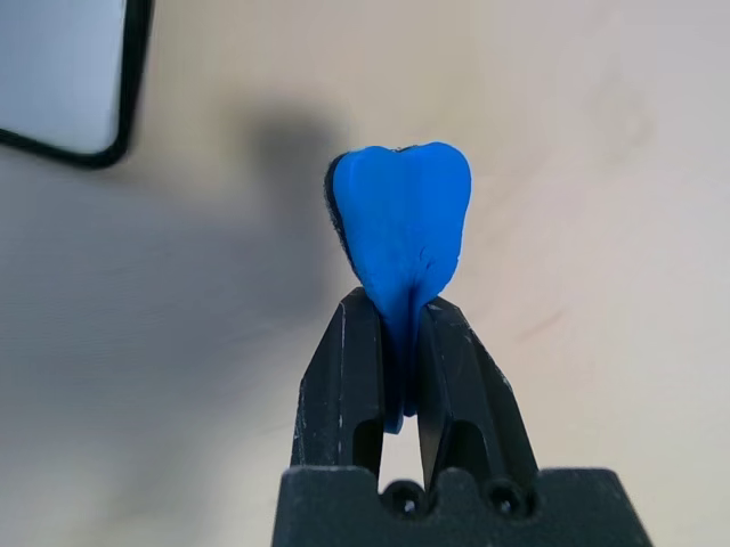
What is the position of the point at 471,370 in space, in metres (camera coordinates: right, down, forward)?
(0.023, 0.020, 0.090)

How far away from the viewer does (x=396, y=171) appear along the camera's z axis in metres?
0.100

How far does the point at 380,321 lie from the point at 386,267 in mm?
13

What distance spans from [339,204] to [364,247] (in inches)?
0.45

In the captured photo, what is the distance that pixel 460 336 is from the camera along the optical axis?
9.9cm

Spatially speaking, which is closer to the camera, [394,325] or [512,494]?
[512,494]

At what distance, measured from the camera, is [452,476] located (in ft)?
0.204

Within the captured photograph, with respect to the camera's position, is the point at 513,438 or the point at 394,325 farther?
the point at 394,325

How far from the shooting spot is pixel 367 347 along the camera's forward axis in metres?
0.094

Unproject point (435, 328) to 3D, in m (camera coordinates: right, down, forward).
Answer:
(0.017, 0.013, 0.101)

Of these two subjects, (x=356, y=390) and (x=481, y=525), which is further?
(x=356, y=390)

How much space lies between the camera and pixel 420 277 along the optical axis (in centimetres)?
10.8

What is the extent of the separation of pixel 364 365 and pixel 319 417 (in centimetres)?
1.5

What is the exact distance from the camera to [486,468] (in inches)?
2.89

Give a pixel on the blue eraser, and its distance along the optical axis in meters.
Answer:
[399,229], 0.104 meters

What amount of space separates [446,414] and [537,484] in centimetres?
2.2

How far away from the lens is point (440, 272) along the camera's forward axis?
0.360 feet

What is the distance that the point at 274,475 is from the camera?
0.512ft
